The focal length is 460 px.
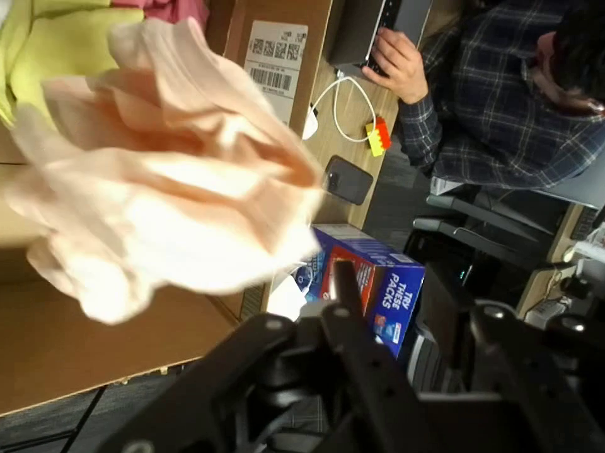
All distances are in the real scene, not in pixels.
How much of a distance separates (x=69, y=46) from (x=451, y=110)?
89.4cm

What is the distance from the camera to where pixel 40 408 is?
61.41 inches

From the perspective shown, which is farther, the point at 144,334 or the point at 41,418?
the point at 41,418

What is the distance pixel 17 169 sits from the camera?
23.17 inches

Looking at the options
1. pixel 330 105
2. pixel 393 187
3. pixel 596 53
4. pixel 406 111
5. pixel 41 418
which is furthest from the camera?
pixel 393 187

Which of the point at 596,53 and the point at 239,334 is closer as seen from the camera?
the point at 239,334

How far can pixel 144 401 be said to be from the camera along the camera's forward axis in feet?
5.95

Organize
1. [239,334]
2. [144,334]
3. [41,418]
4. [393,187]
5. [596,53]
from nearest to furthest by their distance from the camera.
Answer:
1. [239,334]
2. [144,334]
3. [596,53]
4. [41,418]
5. [393,187]

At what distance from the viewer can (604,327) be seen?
0.12m

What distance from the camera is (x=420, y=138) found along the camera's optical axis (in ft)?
3.63

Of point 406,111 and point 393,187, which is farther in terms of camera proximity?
point 393,187

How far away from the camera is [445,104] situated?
1.15 m

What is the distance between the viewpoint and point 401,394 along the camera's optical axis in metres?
0.09

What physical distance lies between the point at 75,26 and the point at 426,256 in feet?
8.37

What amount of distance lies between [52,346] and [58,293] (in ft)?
0.42

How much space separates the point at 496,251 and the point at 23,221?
2401mm

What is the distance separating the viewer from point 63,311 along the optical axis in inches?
23.04

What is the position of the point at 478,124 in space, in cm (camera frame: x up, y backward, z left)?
(24.3, -109.8, -41.8)

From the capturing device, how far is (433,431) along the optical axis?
0.247ft

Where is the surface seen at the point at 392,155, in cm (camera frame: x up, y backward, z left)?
(36.6, -236.2, -46.0)

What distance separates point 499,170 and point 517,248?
1611 millimetres

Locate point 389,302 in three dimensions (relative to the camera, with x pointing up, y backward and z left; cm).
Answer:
(-15.6, -93.9, -17.7)

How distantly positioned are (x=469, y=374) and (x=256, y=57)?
489 mm
